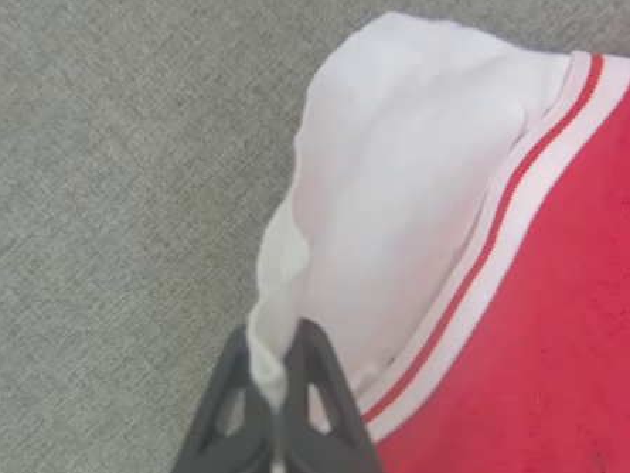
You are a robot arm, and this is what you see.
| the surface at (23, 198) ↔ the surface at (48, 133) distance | 21mm. |
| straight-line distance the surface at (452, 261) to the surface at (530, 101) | 48mm. |
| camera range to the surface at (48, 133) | 206mm. |
